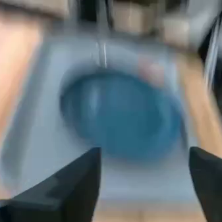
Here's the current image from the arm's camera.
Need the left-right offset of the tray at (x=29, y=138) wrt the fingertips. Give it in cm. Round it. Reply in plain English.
The off-center distance of the tray at (x=29, y=138) from the gripper centerline is 19 cm to the left.

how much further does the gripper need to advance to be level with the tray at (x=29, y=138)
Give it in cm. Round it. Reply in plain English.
Depth-wise, along the approach, the tray at (x=29, y=138) lies in front of the fingers by 25 cm.

